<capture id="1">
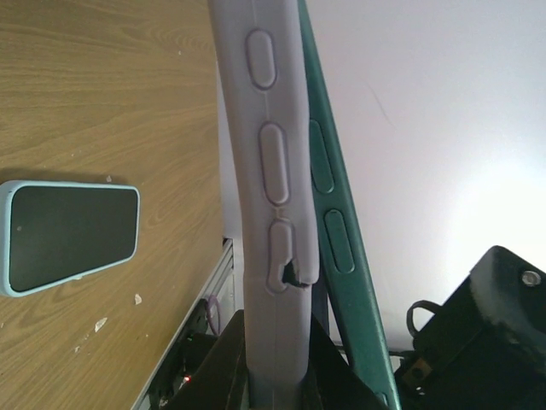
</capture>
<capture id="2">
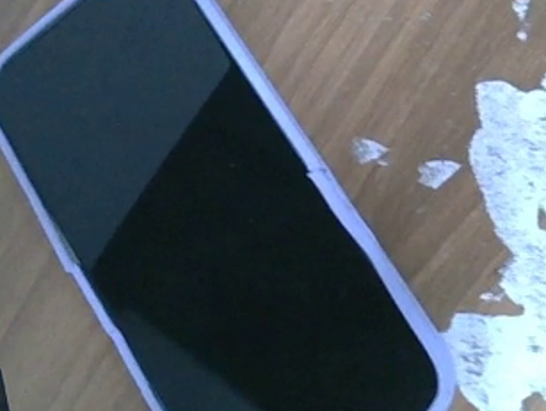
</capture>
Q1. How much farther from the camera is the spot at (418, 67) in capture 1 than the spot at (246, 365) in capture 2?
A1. 0.414 m

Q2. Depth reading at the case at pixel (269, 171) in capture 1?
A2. 0.053 m

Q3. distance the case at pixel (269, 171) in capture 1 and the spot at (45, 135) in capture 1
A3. 0.251 m

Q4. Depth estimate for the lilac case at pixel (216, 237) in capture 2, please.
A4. 0.188 m

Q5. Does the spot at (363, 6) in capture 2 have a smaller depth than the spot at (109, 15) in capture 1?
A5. Yes

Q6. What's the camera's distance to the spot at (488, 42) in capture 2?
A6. 0.174 m

